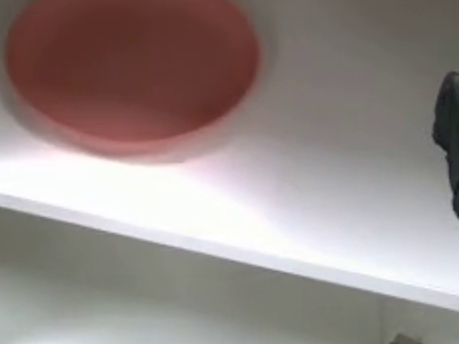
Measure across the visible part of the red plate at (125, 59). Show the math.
True size ~ 14.8 cm
Opposite edges: (33, 113), (227, 0)
Apparent size = sqrt((227 - 33)**2 + (113 - 0)**2) = 225 px
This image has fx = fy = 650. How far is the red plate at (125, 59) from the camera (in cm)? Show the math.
Distance = focal length * true size / apparent size = 650 * 14.8 / 225 = 42.8 cm
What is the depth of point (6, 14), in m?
0.455
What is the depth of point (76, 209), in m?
0.365
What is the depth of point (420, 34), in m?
0.441
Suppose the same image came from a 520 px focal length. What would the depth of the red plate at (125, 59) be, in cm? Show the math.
Distance = focal length * true size / apparent size = 520 * 14.8 / 225 = 34.2 cm
